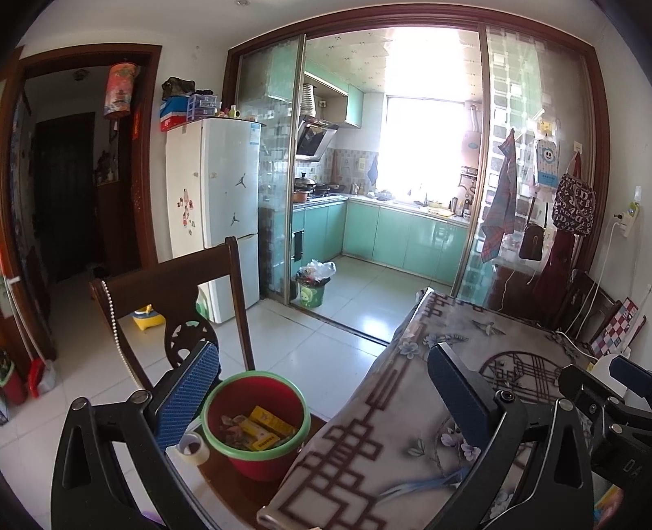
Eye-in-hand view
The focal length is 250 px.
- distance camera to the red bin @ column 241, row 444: 0.49m
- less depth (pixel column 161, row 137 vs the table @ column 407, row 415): The table @ column 407, row 415
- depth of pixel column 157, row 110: 1.28m
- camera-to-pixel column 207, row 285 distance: 1.63m
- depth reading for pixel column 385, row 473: 0.29m
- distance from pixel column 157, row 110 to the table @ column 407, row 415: 2.18m
